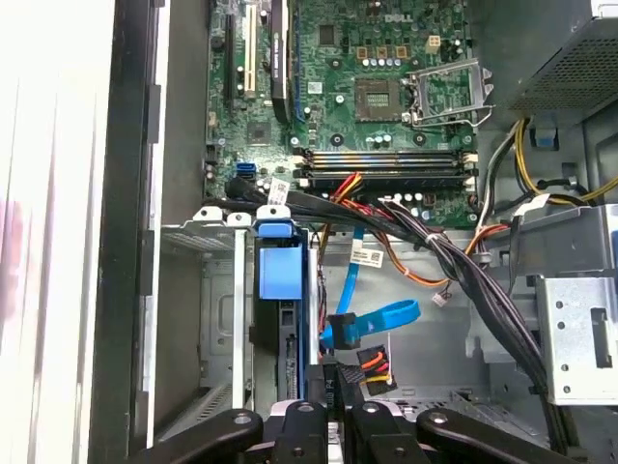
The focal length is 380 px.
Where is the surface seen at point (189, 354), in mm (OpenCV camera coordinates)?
(-91, 92, 297)

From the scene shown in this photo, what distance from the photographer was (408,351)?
34.1 cm

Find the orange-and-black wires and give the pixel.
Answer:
[374,363]

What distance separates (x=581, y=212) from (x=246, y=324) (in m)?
0.191

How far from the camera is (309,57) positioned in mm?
360

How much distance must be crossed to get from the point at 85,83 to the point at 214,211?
287mm

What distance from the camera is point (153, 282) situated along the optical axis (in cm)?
18.4

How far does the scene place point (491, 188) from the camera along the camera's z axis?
339mm

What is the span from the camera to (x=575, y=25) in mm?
224

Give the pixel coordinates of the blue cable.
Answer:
(390, 317)

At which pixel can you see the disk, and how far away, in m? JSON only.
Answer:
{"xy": [282, 275], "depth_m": 0.195}

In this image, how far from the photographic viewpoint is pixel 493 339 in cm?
28.2

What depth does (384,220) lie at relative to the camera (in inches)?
11.18

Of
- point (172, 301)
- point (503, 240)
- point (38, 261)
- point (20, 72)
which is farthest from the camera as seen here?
point (20, 72)

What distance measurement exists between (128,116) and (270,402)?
0.522 feet

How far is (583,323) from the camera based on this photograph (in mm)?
185

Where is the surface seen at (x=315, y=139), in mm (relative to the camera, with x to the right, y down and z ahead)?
(8, -88, 348)

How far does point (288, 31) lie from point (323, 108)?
8.0cm

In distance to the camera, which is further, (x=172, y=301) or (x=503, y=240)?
(x=503, y=240)

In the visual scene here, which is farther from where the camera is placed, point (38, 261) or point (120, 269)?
point (38, 261)
